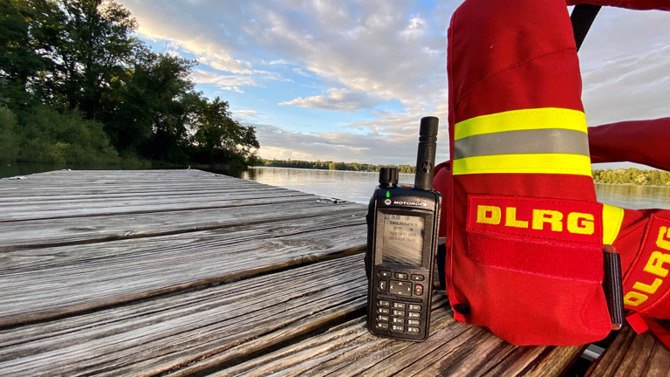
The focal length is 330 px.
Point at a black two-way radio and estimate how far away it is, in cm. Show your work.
Pixel: (404, 246)
Endpoints: (392, 337), (421, 119)
Span in pixels = √((421 - 392)² + (337 - 119)²) = 220 px
Physical span ≈ 19.2 cm
Depth = focal length · physical span / span in pixels = 330 · 19.2 / 220 = 28.8 cm
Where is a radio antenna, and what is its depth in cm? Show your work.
Pixel: (426, 154)
Endpoints: (422, 189), (429, 117)
Span in pixels = √((429 - 422)² + (189 - 117)²) = 72 px
Physical span ≈ 6.3 cm
Depth = focal length · physical span / span in pixels = 330 · 6.3 / 72 = 28.9 cm
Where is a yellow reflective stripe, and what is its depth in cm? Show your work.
Pixel: (525, 164)
Endpoints: (454, 164), (590, 164)
Span in pixels = 590 - 454 = 136 px
Physical span ≈ 11.4 cm
Depth = focal length · physical span / span in pixels = 330 · 11.4 / 136 = 27.7 cm
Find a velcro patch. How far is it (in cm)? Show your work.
Pixel: (536, 219)
Endpoints: (468, 212), (602, 226)
Span in pixels = √((602 - 468)² + (226 - 212)²) = 135 px
Physical span ≈ 11.0 cm
Depth = focal length · physical span / span in pixels = 330 · 11.0 / 135 = 26.9 cm
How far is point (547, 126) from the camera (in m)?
0.272
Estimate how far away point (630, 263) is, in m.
0.282
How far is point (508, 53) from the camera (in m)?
0.289
